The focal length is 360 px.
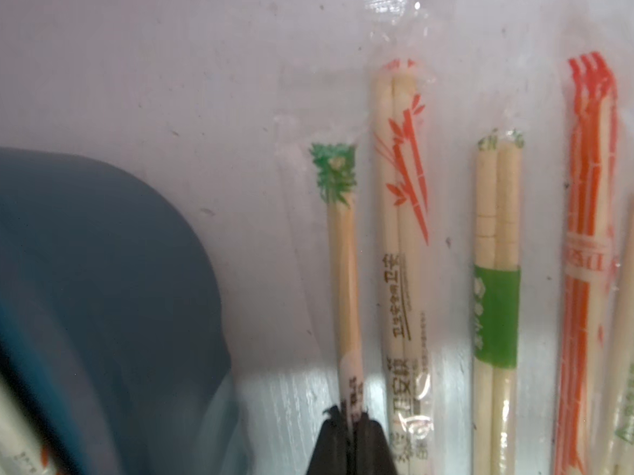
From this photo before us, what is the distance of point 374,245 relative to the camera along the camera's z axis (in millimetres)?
100

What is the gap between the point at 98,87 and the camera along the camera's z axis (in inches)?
4.02

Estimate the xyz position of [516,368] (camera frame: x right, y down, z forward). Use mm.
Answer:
(59, 36, 101)

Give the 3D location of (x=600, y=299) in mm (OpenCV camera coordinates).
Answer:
(78, 16, 93)

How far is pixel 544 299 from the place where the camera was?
0.097 meters

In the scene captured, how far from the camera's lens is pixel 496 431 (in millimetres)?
106

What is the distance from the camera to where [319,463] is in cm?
7.6

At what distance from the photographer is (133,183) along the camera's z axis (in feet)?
0.334

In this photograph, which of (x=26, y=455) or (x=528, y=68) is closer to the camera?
(x=528, y=68)

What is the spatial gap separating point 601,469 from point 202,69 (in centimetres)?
16.0

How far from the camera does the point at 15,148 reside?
108 millimetres

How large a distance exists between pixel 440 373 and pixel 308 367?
39 millimetres

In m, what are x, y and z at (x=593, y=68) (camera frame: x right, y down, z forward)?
(0.069, -0.040, 0.085)

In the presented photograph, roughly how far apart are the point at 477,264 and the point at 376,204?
1.26 inches

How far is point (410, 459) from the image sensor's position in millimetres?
111

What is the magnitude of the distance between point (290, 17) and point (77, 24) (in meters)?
0.056

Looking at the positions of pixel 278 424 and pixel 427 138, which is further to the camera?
pixel 278 424

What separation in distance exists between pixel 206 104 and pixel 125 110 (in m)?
0.023

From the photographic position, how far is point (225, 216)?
104mm

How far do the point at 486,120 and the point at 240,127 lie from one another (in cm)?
6.5

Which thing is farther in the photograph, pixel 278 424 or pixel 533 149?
pixel 278 424
